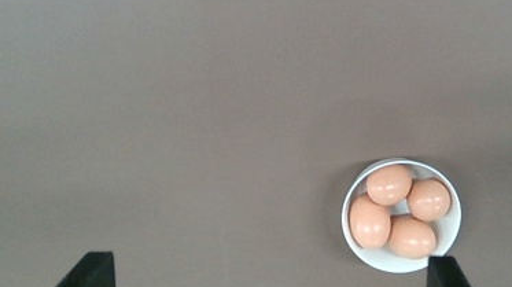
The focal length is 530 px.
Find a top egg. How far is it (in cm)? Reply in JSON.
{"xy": [387, 184], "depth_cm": 51.5}
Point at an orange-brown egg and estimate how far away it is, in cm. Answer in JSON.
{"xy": [412, 236], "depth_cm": 52.2}
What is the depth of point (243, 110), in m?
0.557
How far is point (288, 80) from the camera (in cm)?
55.2
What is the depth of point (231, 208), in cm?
57.4
